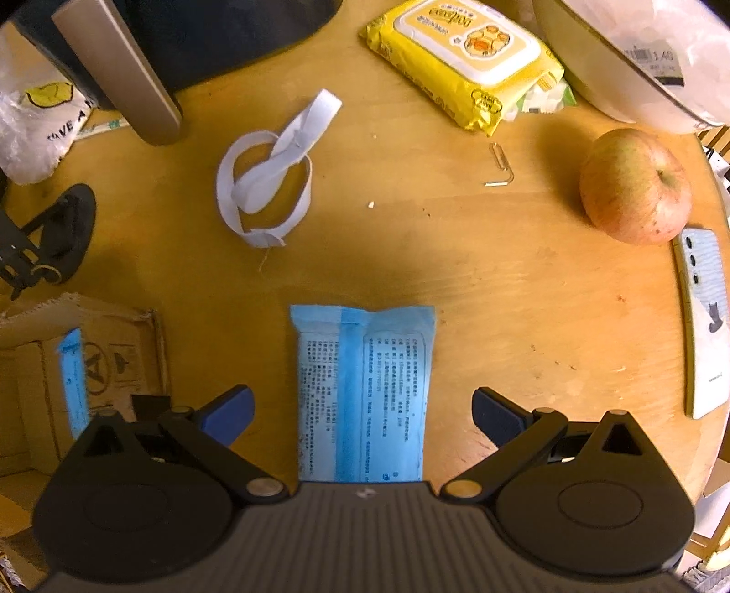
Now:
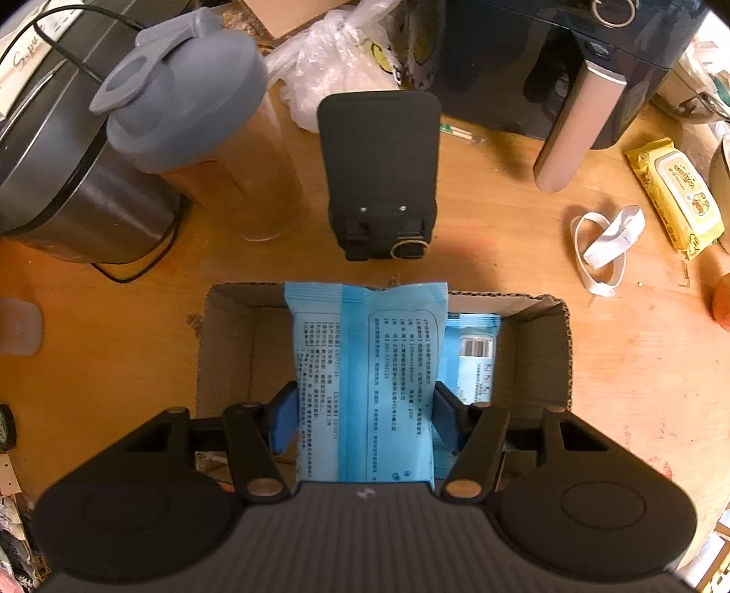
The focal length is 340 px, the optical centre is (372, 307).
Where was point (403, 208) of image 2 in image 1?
[12, 247]
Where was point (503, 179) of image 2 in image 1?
[156, 150]
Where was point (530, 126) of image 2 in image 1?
[176, 75]
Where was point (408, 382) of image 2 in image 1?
moved
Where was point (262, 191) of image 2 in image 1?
out of view
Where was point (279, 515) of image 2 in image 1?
on the gripper
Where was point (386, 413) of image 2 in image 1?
moved
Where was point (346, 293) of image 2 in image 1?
moved
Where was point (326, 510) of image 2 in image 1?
on the gripper
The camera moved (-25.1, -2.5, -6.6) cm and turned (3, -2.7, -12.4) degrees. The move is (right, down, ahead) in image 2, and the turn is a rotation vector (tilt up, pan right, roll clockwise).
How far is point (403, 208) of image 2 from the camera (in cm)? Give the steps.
In image 1: (12, 247)
Lens distortion: too large to triangulate
Depth ≈ 20.9 cm
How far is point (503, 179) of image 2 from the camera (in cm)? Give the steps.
In image 1: (156, 150)
Lens distortion: too large to triangulate
Depth ≈ 28.4 cm
